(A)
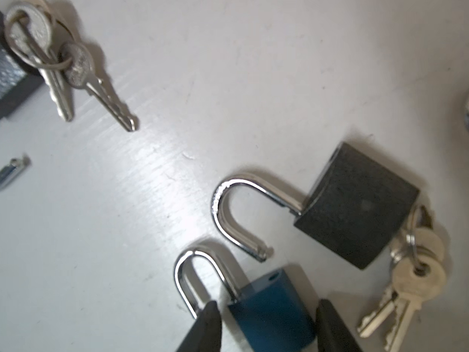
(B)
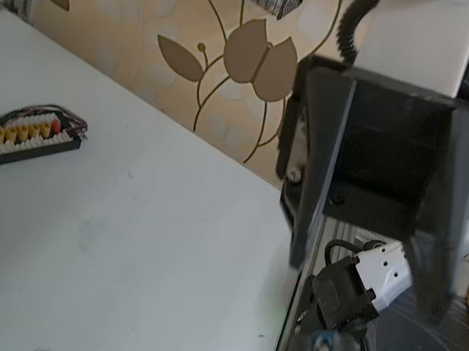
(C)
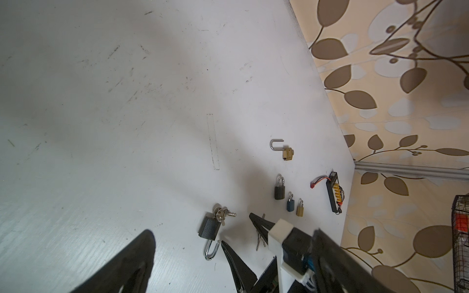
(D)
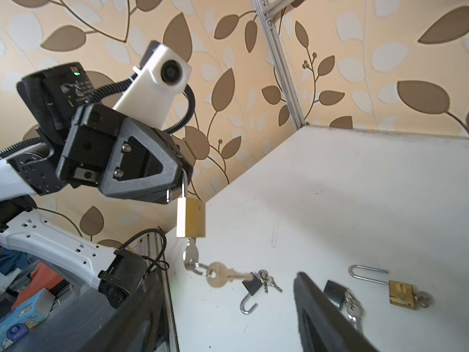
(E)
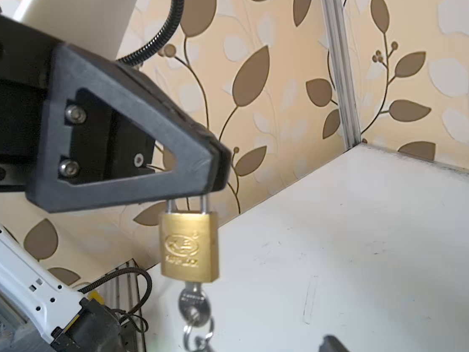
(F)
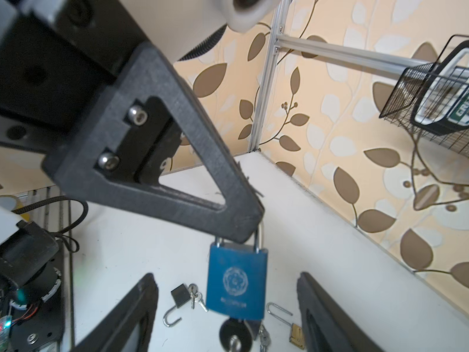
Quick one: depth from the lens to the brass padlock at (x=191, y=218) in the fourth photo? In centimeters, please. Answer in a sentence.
The distance between the lens and the brass padlock at (x=191, y=218) in the fourth photo is 13.0 cm.
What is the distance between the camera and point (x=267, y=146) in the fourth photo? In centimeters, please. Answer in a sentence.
The camera's distance to point (x=267, y=146) in the fourth photo comes out to 87.9 cm.
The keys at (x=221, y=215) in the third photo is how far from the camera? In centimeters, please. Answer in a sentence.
Measured from the camera, the keys at (x=221, y=215) in the third photo is 28.0 cm away.
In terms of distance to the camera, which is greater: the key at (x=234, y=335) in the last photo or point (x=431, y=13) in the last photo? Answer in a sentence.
Of the key at (x=234, y=335) in the last photo and point (x=431, y=13) in the last photo, the one sitting further away is point (x=431, y=13) in the last photo.
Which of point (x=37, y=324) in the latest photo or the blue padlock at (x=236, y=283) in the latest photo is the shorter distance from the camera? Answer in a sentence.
Looking at point (x=37, y=324) in the latest photo and the blue padlock at (x=236, y=283) in the latest photo, the camera sits closer to the blue padlock at (x=236, y=283) in the latest photo.
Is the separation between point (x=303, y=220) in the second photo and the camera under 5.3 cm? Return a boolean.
False
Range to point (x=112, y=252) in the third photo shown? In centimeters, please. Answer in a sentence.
The camera is separated from point (x=112, y=252) in the third photo shown by 18.9 cm.
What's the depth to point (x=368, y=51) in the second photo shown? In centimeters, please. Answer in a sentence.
In camera coordinates, point (x=368, y=51) in the second photo shown has a depth of 14.8 cm.
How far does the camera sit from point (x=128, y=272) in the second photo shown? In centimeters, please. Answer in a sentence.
Looking through the camera, point (x=128, y=272) in the second photo shown is about 54.7 cm away.
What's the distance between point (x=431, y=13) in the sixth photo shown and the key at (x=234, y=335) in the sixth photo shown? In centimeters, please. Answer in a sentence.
Measured point to point, point (x=431, y=13) in the sixth photo shown and the key at (x=234, y=335) in the sixth photo shown are 65.9 cm apart.
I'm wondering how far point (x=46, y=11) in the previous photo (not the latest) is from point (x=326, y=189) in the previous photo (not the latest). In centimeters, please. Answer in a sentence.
The segment joining point (x=326, y=189) in the previous photo (not the latest) and point (x=46, y=11) in the previous photo (not the latest) has a length of 67.5 cm.
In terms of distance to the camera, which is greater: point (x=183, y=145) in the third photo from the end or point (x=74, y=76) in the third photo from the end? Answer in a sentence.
Between point (x=183, y=145) in the third photo from the end and point (x=74, y=76) in the third photo from the end, the object deeper in the scene is point (x=183, y=145) in the third photo from the end.
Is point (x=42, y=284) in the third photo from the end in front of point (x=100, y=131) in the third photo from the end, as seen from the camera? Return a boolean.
False
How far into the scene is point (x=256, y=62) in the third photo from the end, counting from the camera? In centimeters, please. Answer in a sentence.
The distance between the lens and point (x=256, y=62) in the third photo from the end is 76.0 cm.
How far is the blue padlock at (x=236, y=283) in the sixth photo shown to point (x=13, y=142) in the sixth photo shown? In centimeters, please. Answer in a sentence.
The distance of the blue padlock at (x=236, y=283) in the sixth photo shown from point (x=13, y=142) in the sixth photo shown is about 9.6 cm.
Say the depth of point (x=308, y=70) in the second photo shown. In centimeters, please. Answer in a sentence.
The distance from the camera to point (x=308, y=70) in the second photo shown is 15.9 cm.
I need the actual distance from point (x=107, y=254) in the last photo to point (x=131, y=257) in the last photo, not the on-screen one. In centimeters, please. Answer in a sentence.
The distance separating point (x=107, y=254) in the last photo and point (x=131, y=257) in the last photo is roughly 5.4 cm.
